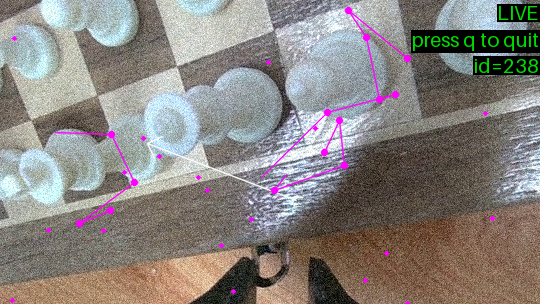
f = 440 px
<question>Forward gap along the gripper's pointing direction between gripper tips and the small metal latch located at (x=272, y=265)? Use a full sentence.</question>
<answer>Along the tool axis, the small metal latch located at (x=272, y=265) sits beyond the tool tip by 8 mm.</answer>
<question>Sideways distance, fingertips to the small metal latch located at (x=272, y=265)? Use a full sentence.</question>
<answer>I need to move sideways to line up with the small metal latch located at (x=272, y=265), and the move is 4 mm to the left.</answer>
